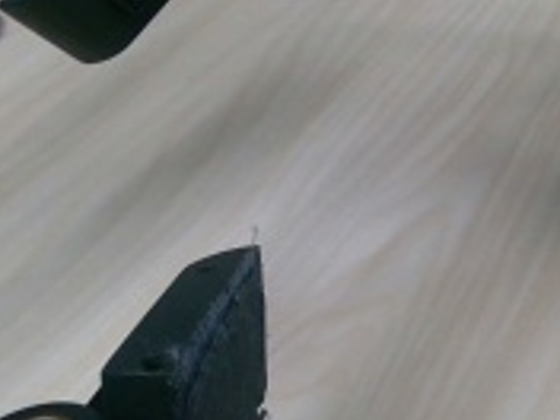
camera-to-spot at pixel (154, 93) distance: 36 centimeters
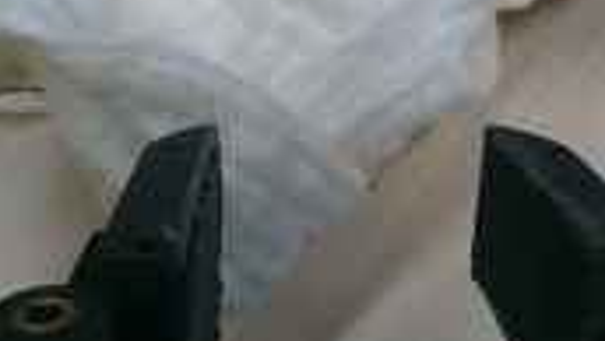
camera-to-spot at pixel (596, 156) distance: 18 centimeters
